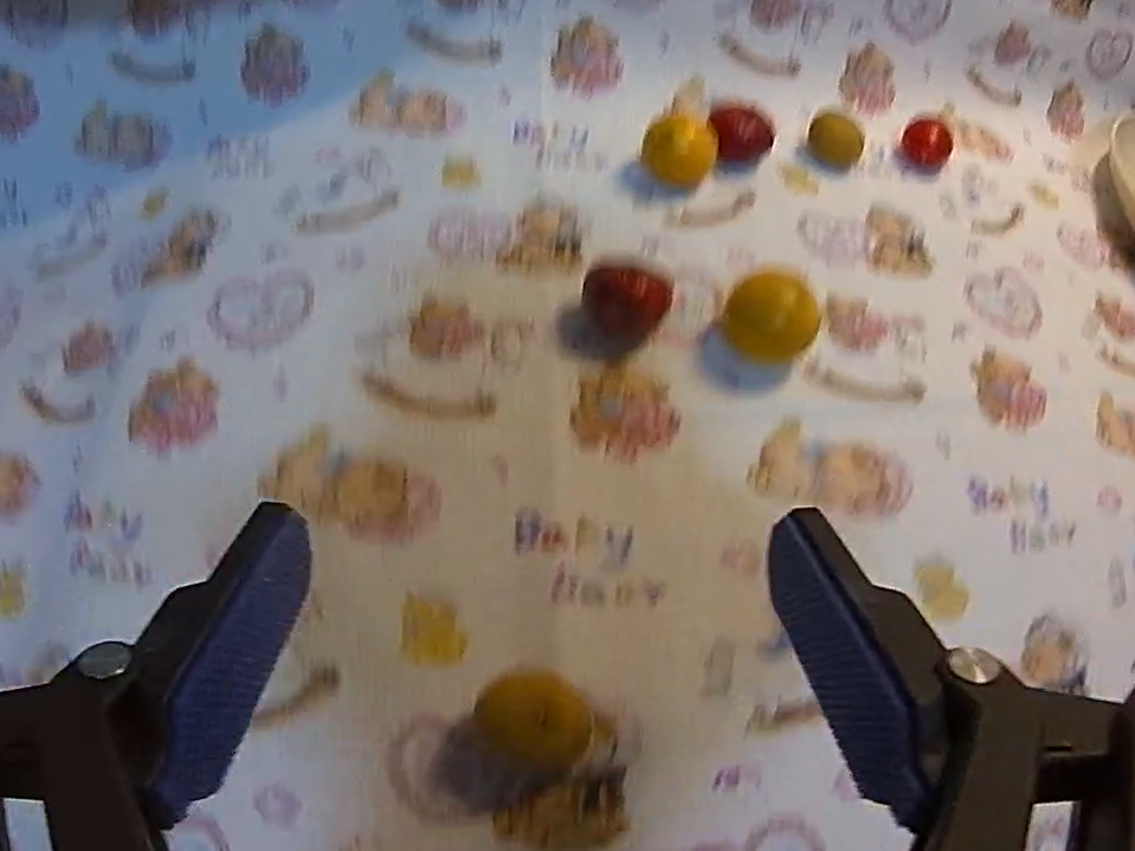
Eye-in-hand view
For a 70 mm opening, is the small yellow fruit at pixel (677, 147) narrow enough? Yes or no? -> yes
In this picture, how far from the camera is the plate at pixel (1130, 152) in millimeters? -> ~283 mm
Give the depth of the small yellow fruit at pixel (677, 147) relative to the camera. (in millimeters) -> ~249 mm
